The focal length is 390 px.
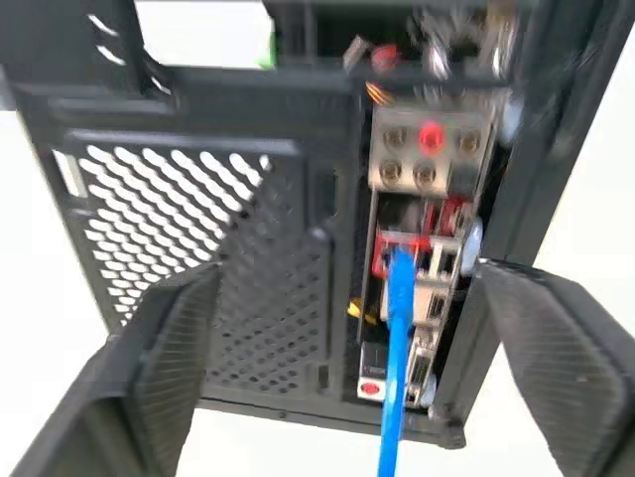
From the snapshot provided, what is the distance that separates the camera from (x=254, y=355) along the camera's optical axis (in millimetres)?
198

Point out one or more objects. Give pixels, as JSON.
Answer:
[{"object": "blue ethernet cable", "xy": [397, 378]}]

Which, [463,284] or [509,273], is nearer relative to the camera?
[509,273]

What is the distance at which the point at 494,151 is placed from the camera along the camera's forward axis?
12.6cm

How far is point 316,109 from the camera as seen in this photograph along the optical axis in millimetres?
126

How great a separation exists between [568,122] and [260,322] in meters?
0.142

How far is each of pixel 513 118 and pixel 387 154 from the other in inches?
1.55

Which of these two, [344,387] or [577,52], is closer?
[577,52]

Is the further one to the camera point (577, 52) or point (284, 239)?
point (284, 239)

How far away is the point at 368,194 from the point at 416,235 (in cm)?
2.5

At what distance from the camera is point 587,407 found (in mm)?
63

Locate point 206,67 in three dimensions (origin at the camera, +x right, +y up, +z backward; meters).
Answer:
(-0.033, 0.054, -0.121)

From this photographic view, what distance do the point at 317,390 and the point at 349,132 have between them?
0.140 m

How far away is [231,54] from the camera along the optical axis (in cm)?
12.2

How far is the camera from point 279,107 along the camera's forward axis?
0.417 ft

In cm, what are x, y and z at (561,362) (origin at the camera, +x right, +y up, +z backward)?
(4.4, -2.2, -6.9)

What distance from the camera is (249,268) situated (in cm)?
16.6

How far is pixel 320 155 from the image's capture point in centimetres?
13.4
